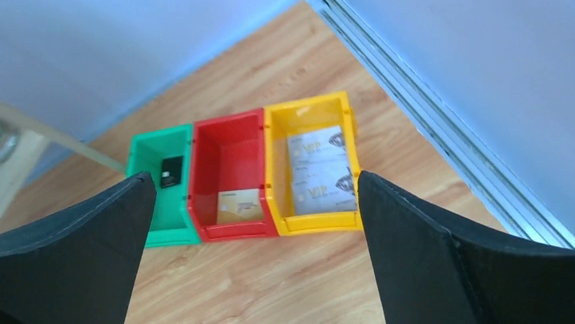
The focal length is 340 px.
What's the approach-axis offset to the yellow bin at (295, 117) from the fingertips?
about 27.4 cm
The gripper must shift which way to line up with the red bin at (229, 143), left or right?
left
How far must the jaws travel forward to reach the level of the red bin at (229, 143)?
about 29.1 cm
